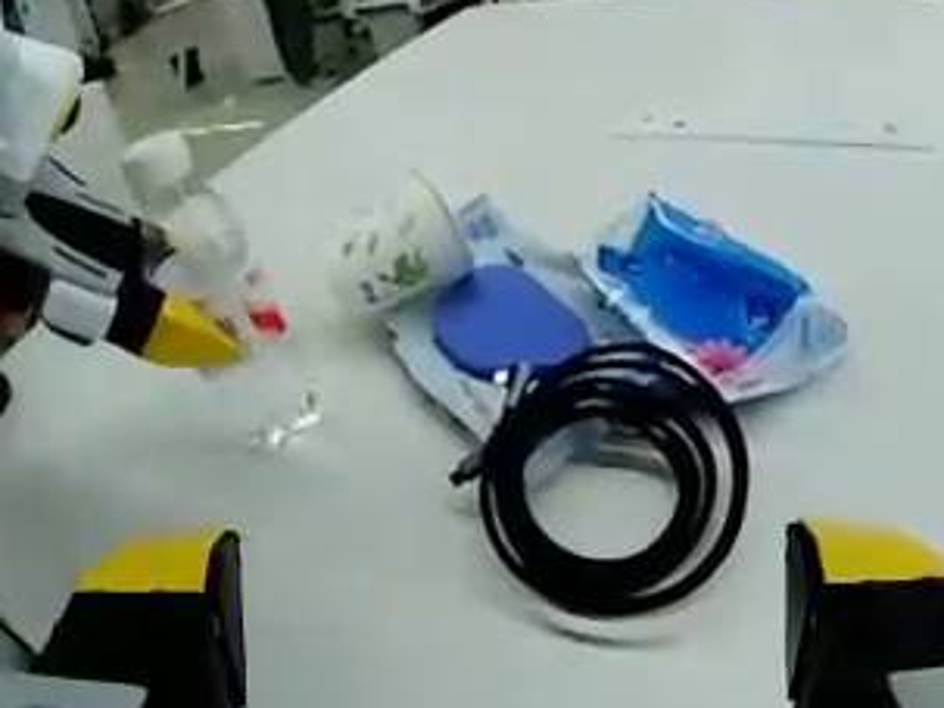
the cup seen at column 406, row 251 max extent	8.6 cm
